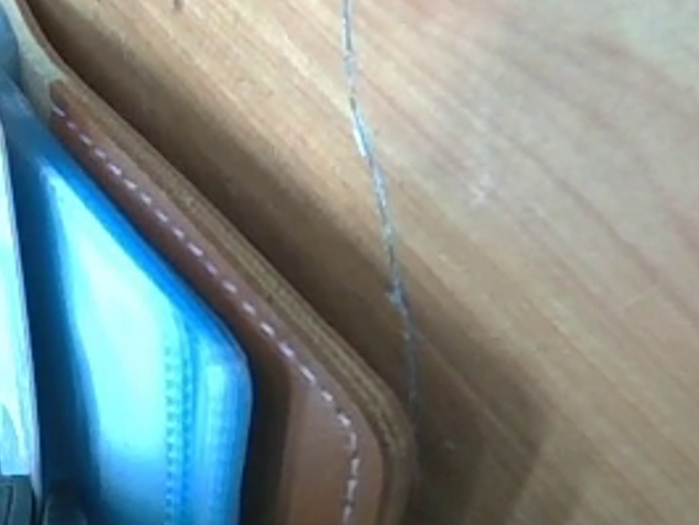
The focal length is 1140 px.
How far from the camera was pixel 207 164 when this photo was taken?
0.116m

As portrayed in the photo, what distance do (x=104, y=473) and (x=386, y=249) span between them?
50 mm

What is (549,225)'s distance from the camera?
0.272ft

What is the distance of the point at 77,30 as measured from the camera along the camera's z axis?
13.0cm

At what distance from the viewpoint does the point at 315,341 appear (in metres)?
0.101

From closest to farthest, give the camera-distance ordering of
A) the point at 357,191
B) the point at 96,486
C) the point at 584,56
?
the point at 584,56 → the point at 357,191 → the point at 96,486

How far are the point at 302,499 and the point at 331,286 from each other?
0.065ft

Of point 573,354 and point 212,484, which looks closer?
point 573,354

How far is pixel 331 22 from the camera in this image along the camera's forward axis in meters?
0.095

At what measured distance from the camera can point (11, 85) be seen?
132 millimetres

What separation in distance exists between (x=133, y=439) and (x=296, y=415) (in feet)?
0.082

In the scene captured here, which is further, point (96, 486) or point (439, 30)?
point (96, 486)

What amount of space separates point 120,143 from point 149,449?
0.105 ft

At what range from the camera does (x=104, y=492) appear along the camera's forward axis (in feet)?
0.422

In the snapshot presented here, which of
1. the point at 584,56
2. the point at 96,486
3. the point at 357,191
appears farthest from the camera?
the point at 96,486

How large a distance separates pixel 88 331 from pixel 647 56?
69 mm

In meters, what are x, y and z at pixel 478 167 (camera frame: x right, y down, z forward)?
(0.009, -0.007, 0.087)

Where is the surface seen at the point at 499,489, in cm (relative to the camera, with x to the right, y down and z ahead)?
(1.2, 1.8, 9.6)

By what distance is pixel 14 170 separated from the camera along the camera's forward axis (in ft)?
0.418

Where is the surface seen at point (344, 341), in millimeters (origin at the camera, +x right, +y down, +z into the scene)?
(-1, 7, 107)

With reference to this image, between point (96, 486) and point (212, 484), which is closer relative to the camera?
point (212, 484)

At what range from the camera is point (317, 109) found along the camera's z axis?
0.099m
